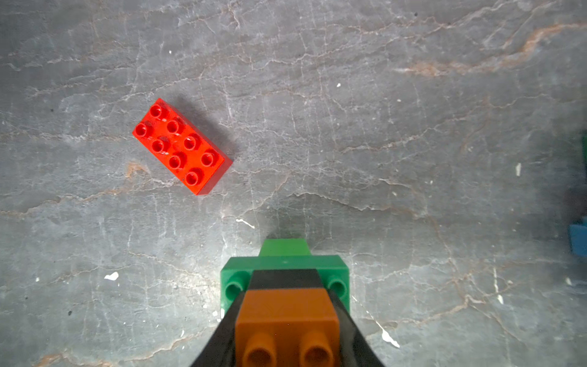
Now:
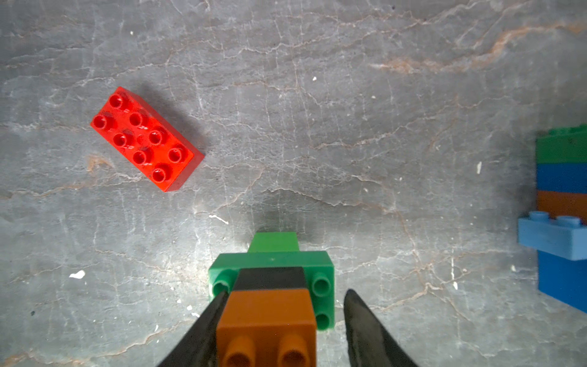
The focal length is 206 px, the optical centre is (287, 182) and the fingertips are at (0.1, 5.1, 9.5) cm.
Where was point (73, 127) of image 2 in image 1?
[115, 137]
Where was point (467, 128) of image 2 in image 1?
[502, 129]
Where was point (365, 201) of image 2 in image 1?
[394, 205]
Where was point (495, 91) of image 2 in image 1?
[531, 90]
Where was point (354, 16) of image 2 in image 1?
[377, 25]
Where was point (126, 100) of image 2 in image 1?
[164, 110]
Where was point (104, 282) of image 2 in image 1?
[135, 284]
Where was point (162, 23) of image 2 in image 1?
[197, 42]
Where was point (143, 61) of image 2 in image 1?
[179, 76]
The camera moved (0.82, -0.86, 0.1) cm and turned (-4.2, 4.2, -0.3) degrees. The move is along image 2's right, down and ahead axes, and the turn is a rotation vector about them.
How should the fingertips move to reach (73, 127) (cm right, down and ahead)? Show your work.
Same point in image 1: (115, 137)
Lens distortion: small, but non-square pixels can throw off triangulation
Estimated depth ≈ 15.3 cm
Right of the camera ≈ -16.0 cm
Down from the camera ≈ -3.9 cm
Offset = (right, down, depth) - fingertips = (-16.0, -3.9, 15.3) - (0.1, 5.1, 9.5) = (-16.1, -9.0, 5.8) cm
Between the fingers? no
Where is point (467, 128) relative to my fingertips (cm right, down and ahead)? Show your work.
Same point in image 1: (502, 129)
Lens distortion: small
Corrected for the turn = (502, 129) rotated by (4.2, -4.2, 0.3) degrees = (477, 118)
Shift in x = 477 - 467 = 10 px
Pixels from centre = 477 - 287 = 190 px
Depth = (focal length · move right - pixels from centre · move ahead) / shift = (206 · 0.82 - 190 · 0.1) / 10 = (168.92 - 19) / 10 = 149.92 / 10 = 15.0 cm
Right of the camera ≈ 13.2 cm
Down from the camera ≈ -3.7 cm
Offset = (right, down, depth) - fingertips = (13.2, -3.7, 15.0) - (0.1, 5.1, 9.5) = (13.1, -8.8, 5.5) cm
Between the fingers? no
